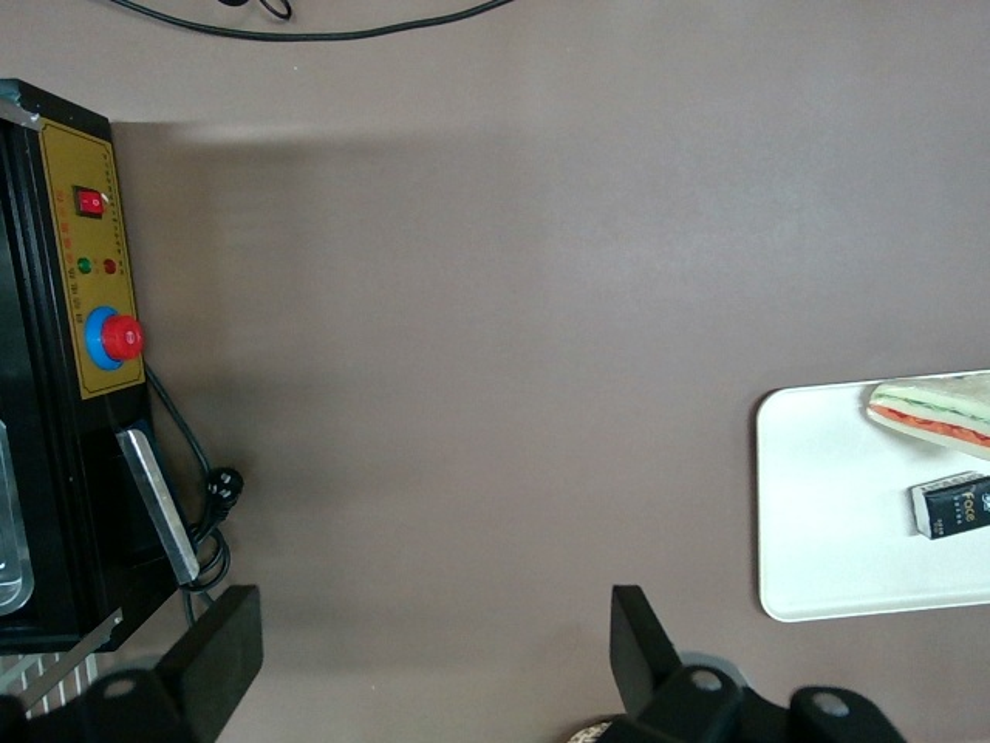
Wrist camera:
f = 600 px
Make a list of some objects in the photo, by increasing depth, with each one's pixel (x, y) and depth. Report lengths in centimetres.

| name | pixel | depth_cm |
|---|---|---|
| sandwich | [953, 412] | 52.2 |
| small black box | [947, 506] | 58.7 |
| white tray | [837, 534] | 61.6 |

